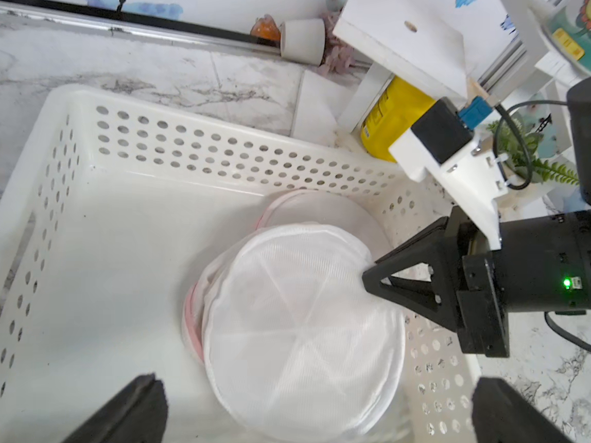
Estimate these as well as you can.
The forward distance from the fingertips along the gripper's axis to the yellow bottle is 34.0 cm.
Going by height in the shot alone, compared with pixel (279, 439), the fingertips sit higher.
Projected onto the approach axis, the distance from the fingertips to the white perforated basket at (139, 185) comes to 22.6 cm.
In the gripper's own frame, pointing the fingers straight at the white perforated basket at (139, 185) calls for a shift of 16.3 cm to the left and 4.7 cm down.
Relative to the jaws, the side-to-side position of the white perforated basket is 16.3 cm to the left.
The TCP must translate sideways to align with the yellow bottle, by 10.0 cm to the right.
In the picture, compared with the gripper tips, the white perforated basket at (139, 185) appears higher.
